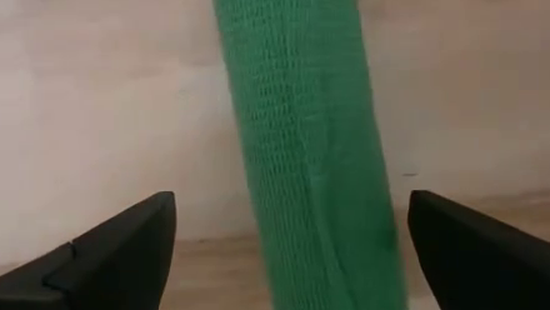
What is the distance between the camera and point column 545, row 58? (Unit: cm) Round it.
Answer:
13 centimeters or so.
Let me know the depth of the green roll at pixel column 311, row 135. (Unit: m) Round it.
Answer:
0.10 meters or so.
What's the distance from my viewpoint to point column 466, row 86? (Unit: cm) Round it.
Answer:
Maybe 13 centimeters.
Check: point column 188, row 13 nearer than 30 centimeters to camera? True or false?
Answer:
true
